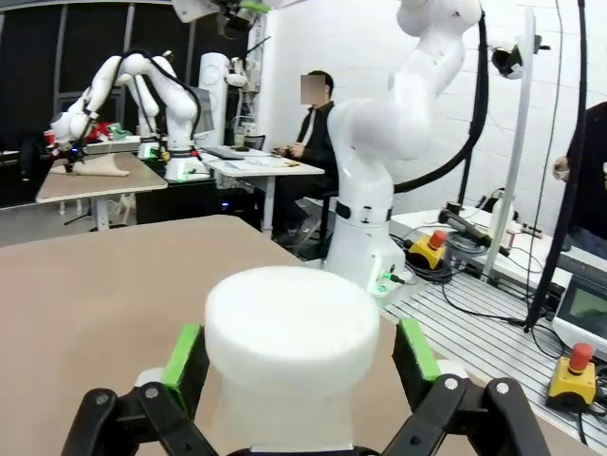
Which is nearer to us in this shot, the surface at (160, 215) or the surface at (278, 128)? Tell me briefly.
The surface at (160, 215), by the look of it.
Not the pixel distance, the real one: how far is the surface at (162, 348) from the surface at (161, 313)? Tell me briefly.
~63mm
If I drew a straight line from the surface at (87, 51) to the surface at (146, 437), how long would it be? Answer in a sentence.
It's about 4552mm.
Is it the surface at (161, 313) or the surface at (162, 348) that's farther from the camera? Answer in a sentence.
That would be the surface at (161, 313).
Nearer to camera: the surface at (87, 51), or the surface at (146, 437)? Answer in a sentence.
The surface at (146, 437) is in front.
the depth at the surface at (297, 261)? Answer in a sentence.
I'd say 526mm.
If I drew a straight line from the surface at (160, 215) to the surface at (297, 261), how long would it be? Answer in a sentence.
They're about 1402mm apart.
